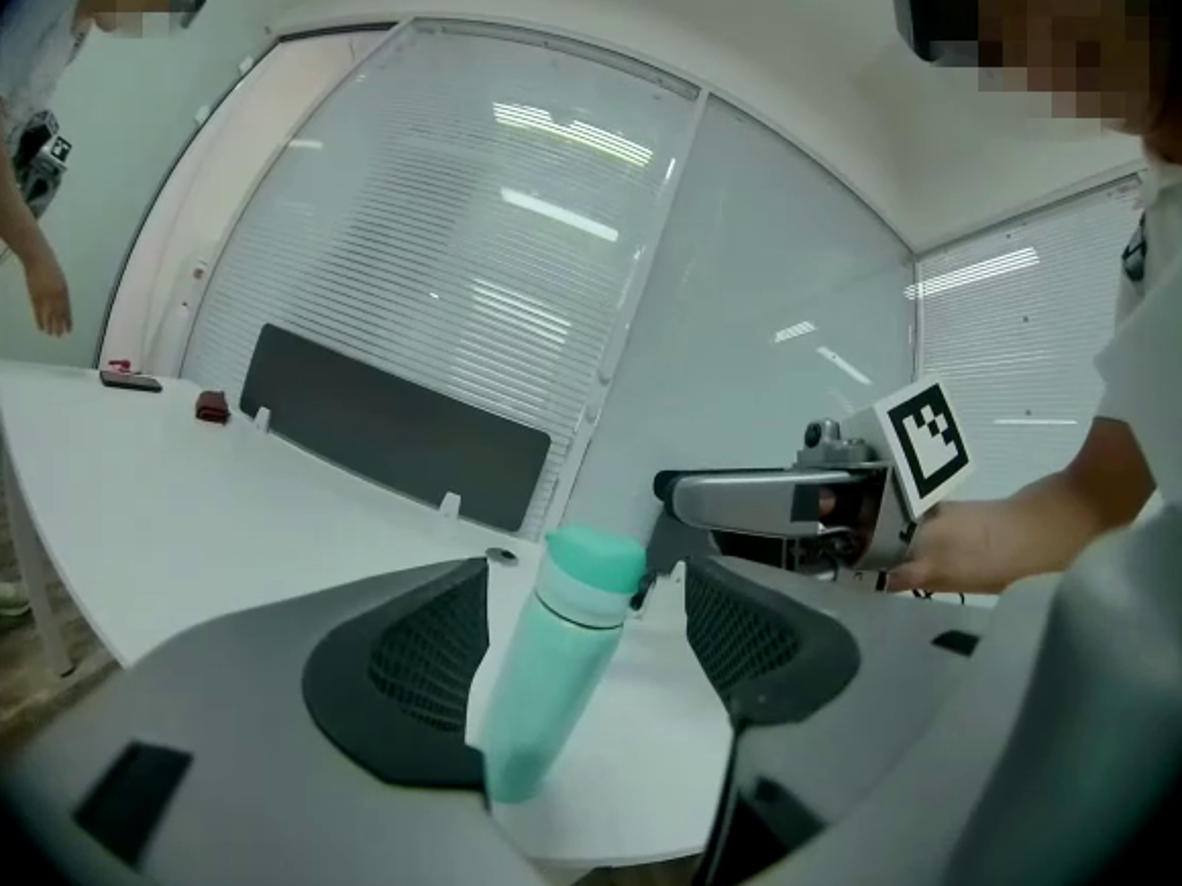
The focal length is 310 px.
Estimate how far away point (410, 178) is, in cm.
65.9
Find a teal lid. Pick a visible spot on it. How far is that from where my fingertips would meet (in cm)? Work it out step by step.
Where the fingertips would meet: at (612, 553), depth ≈ 11.0 cm
Teal lid: at (602, 561), depth ≈ 15.2 cm
Ahead = object depth − fingertip depth = 15.2 − 11.0 = 4.2 cm
Right of the fingertips ≈ -0.2 cm
Down from the fingertips ≈ 2.5 cm
Straight-line distance = √(ahead² + right² + down²) = √(4.2² + (-0.2)² + 2.5²) = 4.9 cm
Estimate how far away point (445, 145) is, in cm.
67.5
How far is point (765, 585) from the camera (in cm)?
6.1
